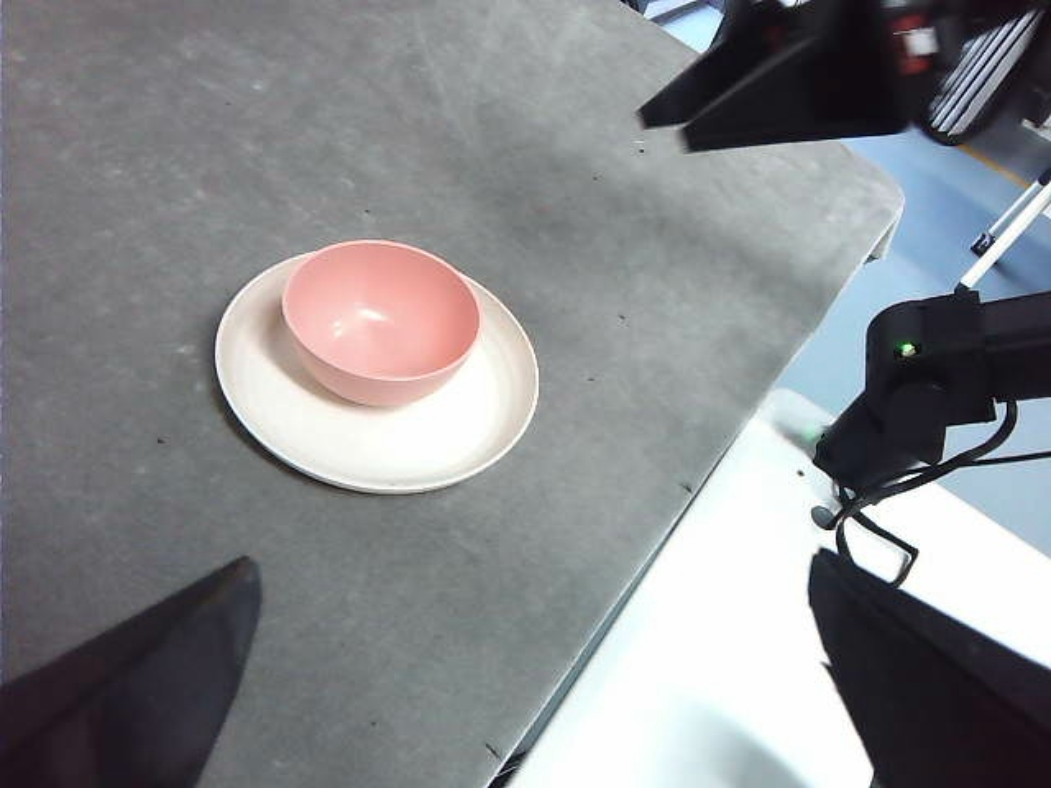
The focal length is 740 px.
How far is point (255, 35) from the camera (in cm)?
69.7
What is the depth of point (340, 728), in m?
0.35
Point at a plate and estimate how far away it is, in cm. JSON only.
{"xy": [424, 444], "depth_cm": 46.2}
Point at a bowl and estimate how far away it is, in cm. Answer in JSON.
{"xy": [381, 316], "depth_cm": 51.3}
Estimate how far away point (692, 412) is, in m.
0.56
